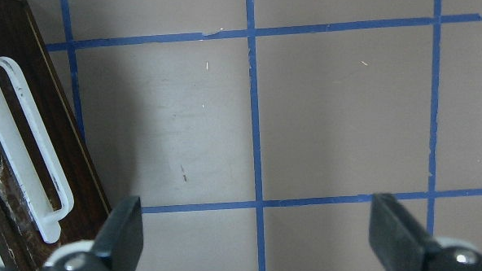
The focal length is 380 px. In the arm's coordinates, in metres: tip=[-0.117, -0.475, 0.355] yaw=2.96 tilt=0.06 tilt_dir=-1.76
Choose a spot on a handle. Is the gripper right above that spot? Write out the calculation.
Handle: pixel (18, 140)
Spot straight below the gripper: (242, 101)
Error right in the picture ≈ -0.217 m
Error up in the picture ≈ -0.015 m
Picture right, in the arm's axes = (cos(yaw), sin(yaw)) = (cos(2.96), sin(2.96)) = (-0.984, 0.181)
Picture up, in the arm's axes = (-sin(yaw), cos(yaw)) = (-0.181, -0.984)
Move = error right × picture right + error up × picture up = -0.217 × (-0.984, 0.181) + (-0.015) × (-0.181, -0.984) = (0.216, -0.025) m
Goal = tip + move = (-0.117, -0.475) + (0.216, -0.025) = (0.099, -0.500) m
Length of the move = √(0.216² + (-0.025)²) = 0.217 m
Lined up (within 0.02 m)? 0.217 ≥ 0.02, so no
